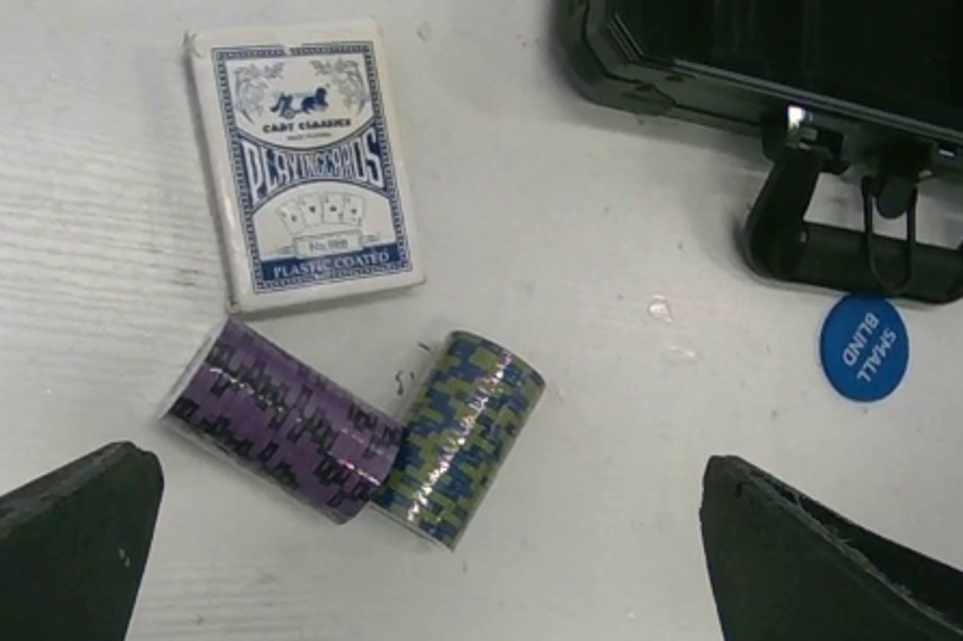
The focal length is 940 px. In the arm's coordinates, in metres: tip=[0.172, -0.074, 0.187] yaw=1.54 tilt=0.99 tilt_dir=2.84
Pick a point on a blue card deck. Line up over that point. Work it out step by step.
Blue card deck: pixel (305, 160)
Where the gripper would land: (262, 441)
Error right in the picture ~ 0.016 m
Error up in the picture ~ 0.093 m
Picture right, in the arm's axes = (cos(yaw), sin(yaw)) = (cos(1.54), sin(1.54)) = (0.031, 1.000)
Picture up, in the arm's axes = (-sin(yaw), cos(yaw)) = (-1.000, 0.031)
Move = error right * picture right + error up * picture up = 0.016 * (0.031, 1.000) + 0.093 * (-1.000, 0.031) = (-0.093, 0.019) m
Target = tip + move = (0.172, -0.074) + (-0.093, 0.019) = (0.079, -0.055) m
Distance to move = sqrt((-0.093)**2 + 0.019**2) = 0.095 m
Already lined up (within 0.02 m)? 0.095 >= 0.02, so no
